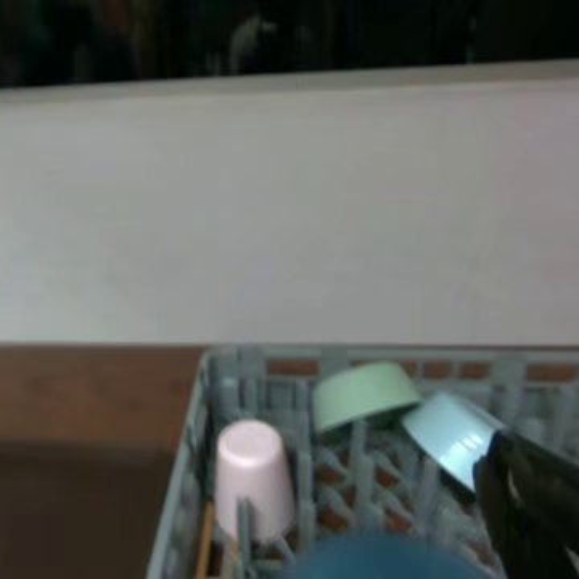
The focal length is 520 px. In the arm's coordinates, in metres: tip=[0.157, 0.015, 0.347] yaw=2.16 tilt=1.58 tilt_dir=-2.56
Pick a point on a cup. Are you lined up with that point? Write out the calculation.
Cup: at (253, 472)
Spot straight below the gripper: below the picture
Gap right in the picture ≈ 0.010 m
Gap up in the picture ≈ 0.260 m
Picture right, in the arm's axes = (cos(yaw), sin(yaw)) = (cos(2.16), sin(2.16)) = (-0.556, 0.831)
Picture up, in the arm's axes = (-sin(yaw), cos(yaw)) = (-0.831, -0.556)
Move = gap right × picture right + gap up × picture up = 0.010 × (-0.556, 0.831) + 0.260 × (-0.831, -0.556) = (-0.222, -0.136) m
Target = tip + move = (0.157, 0.015) + (-0.222, -0.136) = (-0.065, -0.121) m
Length of the move = √((-0.222)² + (-0.136)²) = 0.260 m
Lined up (within 0.02 m)? 0.260 ≥ 0.02, so no
